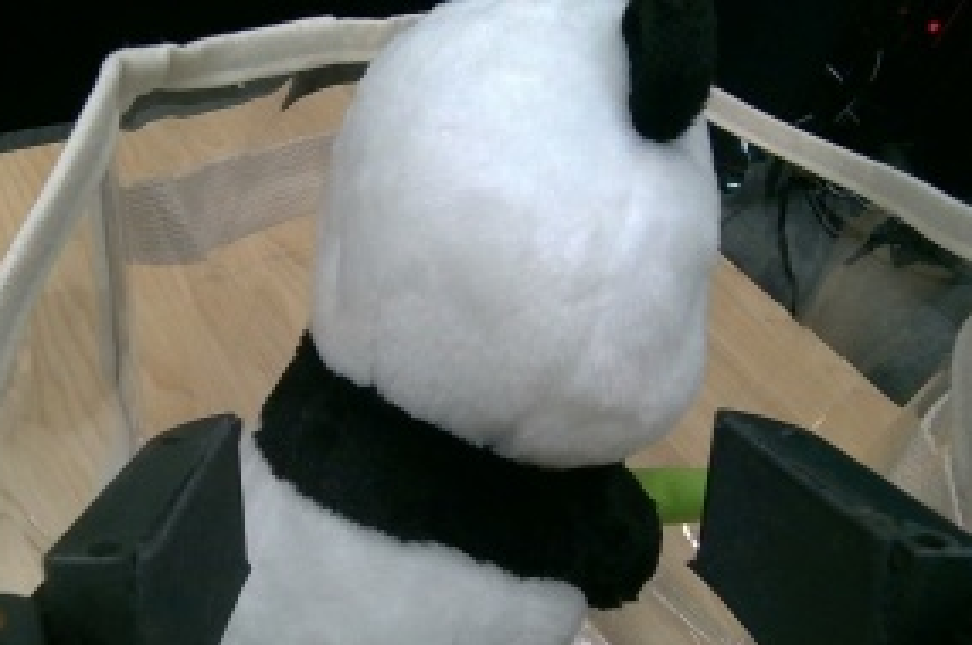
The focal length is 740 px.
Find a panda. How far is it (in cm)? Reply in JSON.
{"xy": [491, 320], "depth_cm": 14.2}
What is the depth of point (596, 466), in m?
0.18
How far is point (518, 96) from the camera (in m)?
0.14
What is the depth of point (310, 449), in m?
0.17
